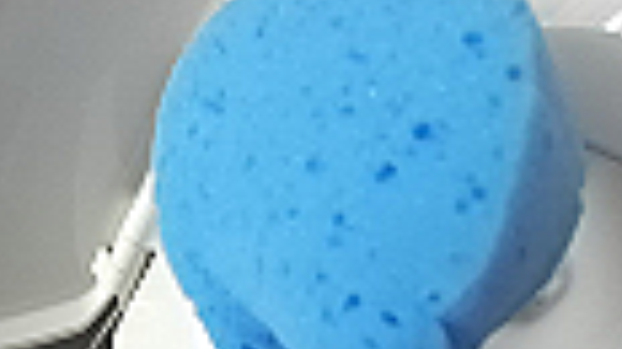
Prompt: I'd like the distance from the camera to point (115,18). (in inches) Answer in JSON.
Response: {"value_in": 9.2}

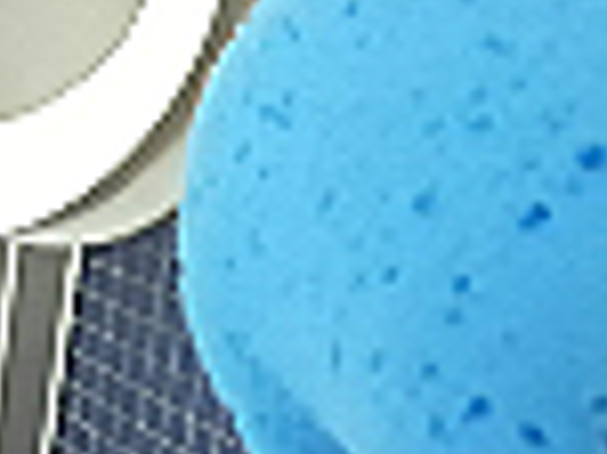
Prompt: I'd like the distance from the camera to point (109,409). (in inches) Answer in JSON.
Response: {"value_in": 45.0}

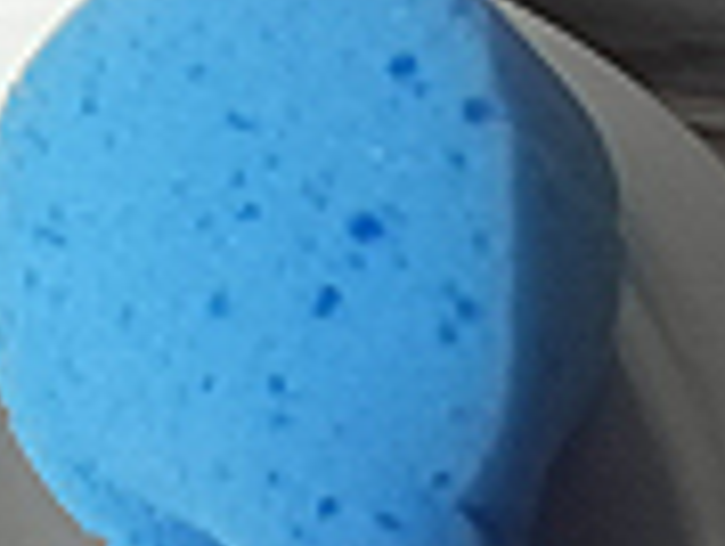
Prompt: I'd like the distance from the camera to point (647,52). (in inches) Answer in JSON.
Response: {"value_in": 13.7}

